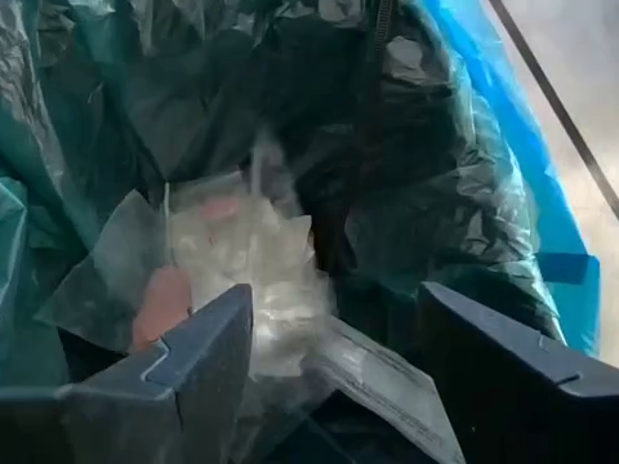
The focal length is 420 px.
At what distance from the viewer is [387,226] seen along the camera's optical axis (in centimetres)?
19.1

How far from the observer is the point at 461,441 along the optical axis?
8.5 centimetres

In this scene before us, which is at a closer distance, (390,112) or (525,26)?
(390,112)

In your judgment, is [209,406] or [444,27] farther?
[444,27]

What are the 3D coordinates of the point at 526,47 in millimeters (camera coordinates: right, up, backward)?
(981, 837, -1898)

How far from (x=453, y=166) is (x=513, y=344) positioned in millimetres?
101

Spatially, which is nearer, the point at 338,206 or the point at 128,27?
the point at 128,27

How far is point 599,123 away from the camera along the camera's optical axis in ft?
6.421

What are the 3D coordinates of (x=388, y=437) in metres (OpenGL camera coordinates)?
(0.039, -0.101, -0.204)

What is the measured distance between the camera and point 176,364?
0.208 feet

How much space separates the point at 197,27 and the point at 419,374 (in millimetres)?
178

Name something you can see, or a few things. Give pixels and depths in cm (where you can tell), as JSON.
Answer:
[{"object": "clear plastic wrapper", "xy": [230, 272]}, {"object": "bag", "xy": [5, 193], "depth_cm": 9.7}]

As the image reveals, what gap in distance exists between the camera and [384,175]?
18.6cm

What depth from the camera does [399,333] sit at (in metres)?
0.211

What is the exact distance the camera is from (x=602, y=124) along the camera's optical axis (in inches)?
77.24

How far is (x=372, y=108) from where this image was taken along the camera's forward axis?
0.179m

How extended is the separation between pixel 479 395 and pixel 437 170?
105 millimetres

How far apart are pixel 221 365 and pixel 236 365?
0.011 metres
